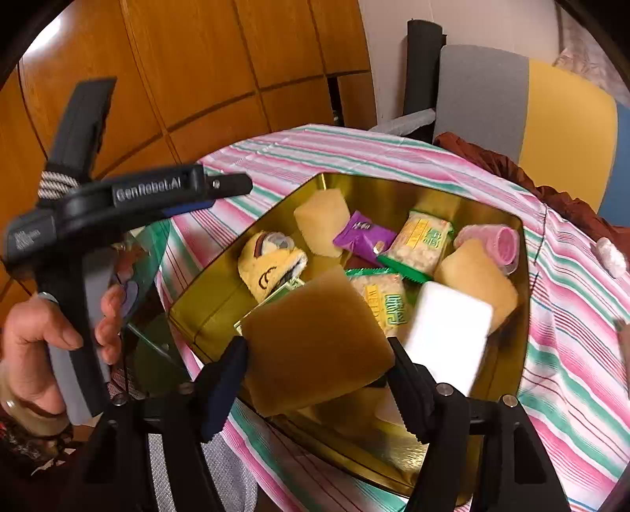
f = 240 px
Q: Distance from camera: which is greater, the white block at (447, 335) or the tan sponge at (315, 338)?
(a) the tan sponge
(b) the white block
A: (b)
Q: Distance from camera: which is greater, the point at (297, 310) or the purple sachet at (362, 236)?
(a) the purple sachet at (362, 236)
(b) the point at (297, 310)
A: (a)
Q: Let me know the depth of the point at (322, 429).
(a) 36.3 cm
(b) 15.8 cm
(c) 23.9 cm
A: (b)
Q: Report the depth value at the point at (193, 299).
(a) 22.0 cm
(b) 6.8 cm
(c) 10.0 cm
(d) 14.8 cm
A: (a)
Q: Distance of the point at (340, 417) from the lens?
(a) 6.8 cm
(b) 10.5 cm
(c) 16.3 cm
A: (c)
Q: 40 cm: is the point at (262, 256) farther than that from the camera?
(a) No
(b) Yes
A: (a)
